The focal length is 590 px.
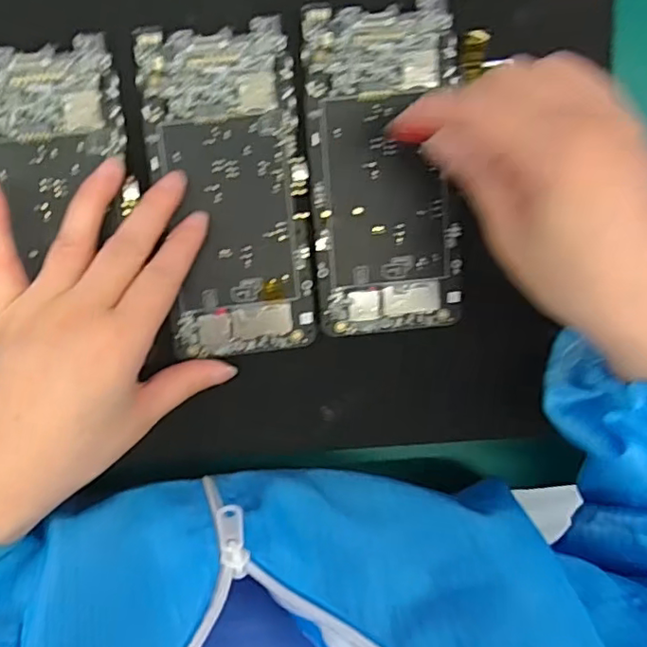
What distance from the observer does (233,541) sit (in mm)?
220

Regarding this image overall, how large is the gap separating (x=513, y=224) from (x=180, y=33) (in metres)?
0.171

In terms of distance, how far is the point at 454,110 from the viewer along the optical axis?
0.246 m

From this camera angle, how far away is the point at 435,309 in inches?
12.40

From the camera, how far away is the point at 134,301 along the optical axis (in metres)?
0.245

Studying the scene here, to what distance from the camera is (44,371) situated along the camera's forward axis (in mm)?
227

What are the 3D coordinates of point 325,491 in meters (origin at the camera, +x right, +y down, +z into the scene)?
(-0.001, 0.078, 0.275)

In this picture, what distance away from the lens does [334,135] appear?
0.959ft

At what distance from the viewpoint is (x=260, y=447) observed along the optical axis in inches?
13.37

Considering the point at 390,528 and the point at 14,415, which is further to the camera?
the point at 390,528

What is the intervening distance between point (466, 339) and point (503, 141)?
138 millimetres

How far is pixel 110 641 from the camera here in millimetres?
197

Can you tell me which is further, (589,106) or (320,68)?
(320,68)

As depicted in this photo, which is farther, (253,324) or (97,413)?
(253,324)

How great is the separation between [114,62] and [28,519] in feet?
0.687

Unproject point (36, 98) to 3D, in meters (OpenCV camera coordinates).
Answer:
(-0.135, -0.105, 0.261)

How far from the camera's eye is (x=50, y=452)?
0.744ft

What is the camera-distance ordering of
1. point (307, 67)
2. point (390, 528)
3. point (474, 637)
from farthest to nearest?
1. point (307, 67)
2. point (390, 528)
3. point (474, 637)

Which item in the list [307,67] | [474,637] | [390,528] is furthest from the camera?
[307,67]

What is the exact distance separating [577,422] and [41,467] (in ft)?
0.761

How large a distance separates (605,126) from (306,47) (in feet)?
0.446

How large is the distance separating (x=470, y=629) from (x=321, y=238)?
18.1 centimetres

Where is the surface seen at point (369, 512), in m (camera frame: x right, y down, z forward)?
(0.019, 0.084, 0.266)
